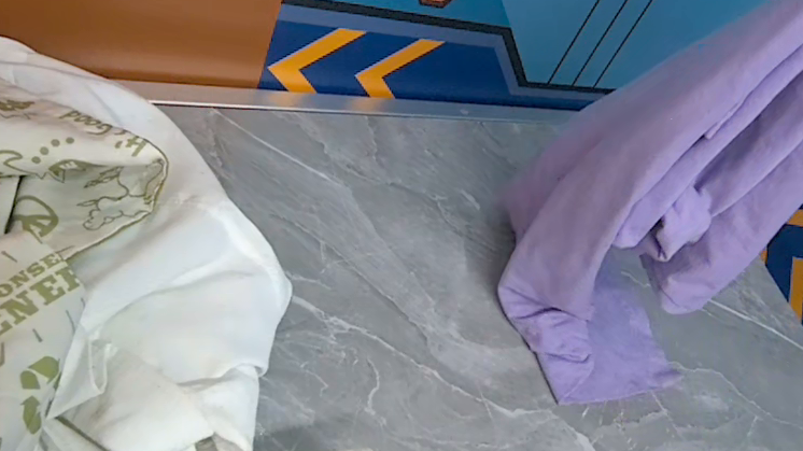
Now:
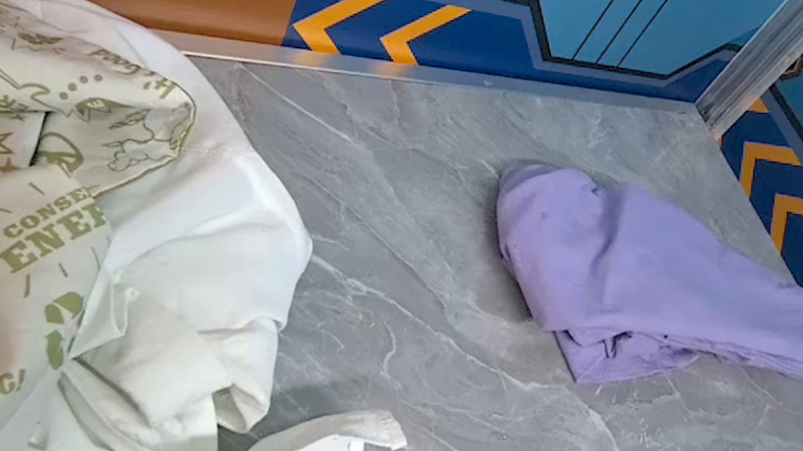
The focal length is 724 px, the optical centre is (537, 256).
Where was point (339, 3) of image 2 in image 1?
[313, 44]
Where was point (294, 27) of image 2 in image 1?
[269, 70]
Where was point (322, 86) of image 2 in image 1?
[299, 127]
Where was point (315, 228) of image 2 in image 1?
[295, 269]
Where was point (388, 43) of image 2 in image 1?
[363, 79]
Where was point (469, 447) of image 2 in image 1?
out of view
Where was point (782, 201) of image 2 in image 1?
hidden
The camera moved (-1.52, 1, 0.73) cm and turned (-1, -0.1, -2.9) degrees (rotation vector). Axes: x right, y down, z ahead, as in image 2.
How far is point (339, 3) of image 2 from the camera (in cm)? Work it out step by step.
Match in image 1: (313, 44)
Lens distortion: small, but non-square pixels can throw off triangulation
Estimated depth ~ 63.1 cm
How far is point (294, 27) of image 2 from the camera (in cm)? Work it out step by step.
Match in image 1: (269, 70)
Lens distortion: small, but non-square pixels can throw off triangulation
Estimated depth ~ 63.3 cm
